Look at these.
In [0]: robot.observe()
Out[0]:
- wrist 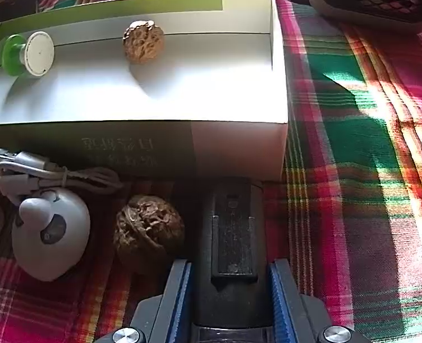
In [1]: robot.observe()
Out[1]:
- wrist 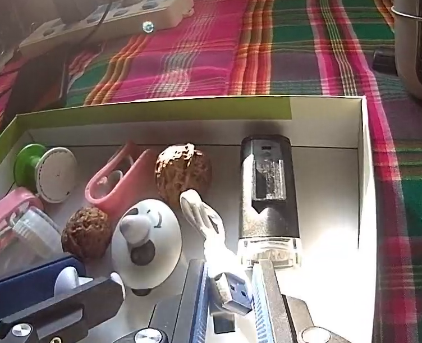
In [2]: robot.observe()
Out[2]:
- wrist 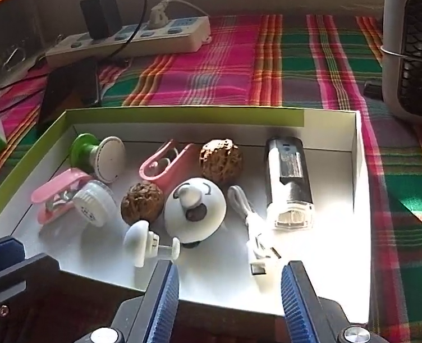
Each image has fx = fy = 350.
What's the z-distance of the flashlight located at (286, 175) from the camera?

7.9 inches

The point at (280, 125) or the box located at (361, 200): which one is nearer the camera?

the box located at (361, 200)

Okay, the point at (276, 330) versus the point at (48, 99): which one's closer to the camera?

the point at (276, 330)

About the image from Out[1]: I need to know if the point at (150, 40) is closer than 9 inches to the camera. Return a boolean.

false

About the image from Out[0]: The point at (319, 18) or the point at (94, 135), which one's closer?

the point at (94, 135)

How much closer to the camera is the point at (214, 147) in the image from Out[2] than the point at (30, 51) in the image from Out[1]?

8.2 inches

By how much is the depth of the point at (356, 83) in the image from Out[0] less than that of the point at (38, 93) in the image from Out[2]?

8.8 inches

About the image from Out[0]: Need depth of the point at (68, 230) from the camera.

4.9 inches

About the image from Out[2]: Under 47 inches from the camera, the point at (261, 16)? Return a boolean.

true

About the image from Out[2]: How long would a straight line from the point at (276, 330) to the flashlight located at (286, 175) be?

3.7 inches

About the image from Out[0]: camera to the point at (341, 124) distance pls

7.1 inches

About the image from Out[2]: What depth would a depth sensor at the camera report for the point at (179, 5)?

19.3 inches

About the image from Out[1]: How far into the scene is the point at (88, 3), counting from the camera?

15.9 inches

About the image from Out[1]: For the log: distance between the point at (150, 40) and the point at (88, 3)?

5.7 inches

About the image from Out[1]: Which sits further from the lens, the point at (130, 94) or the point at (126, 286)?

the point at (130, 94)

